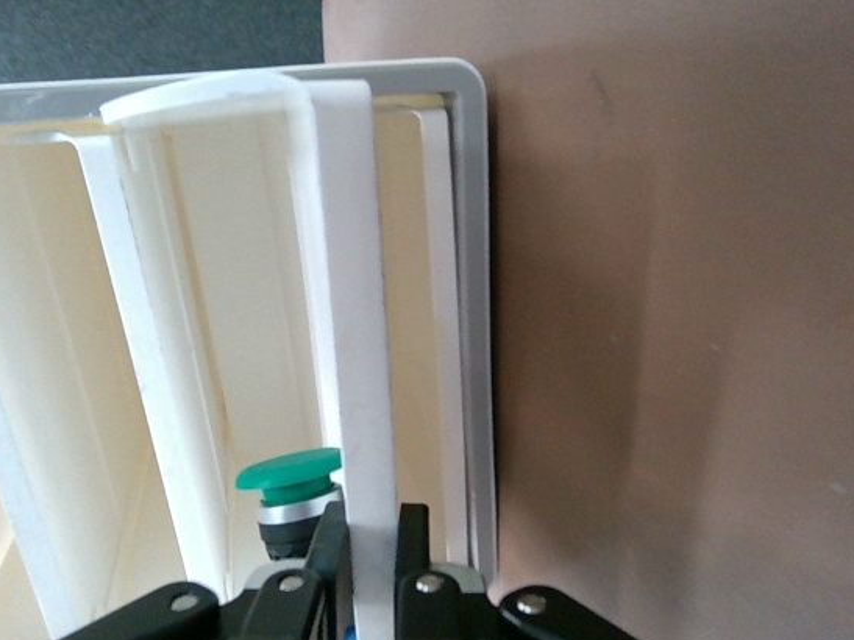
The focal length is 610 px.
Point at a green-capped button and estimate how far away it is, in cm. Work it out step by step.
Pixel: (295, 476)
Edges: (285, 456), (294, 502)
Apparent span = √((294 − 285)² + (502 − 456)²) = 47 px
Actual span ≈ 1.4 cm
Distance from the camera = focal length × actual span ÷ apparent span = 610 × 1.4 ÷ 47 = 18.2 cm
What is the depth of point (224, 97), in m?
0.142
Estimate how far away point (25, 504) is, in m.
0.256
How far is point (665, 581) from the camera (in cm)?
19.0
